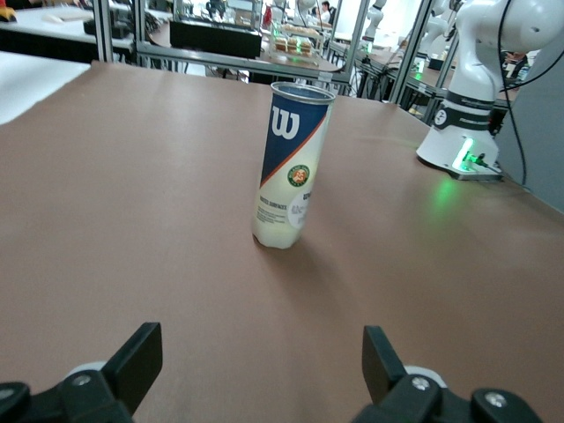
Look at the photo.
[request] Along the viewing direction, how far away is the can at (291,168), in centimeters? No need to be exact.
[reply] The depth is 42 cm.
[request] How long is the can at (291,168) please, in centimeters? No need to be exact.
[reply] Roughly 21 cm at its longest.
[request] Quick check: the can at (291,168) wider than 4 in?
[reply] no
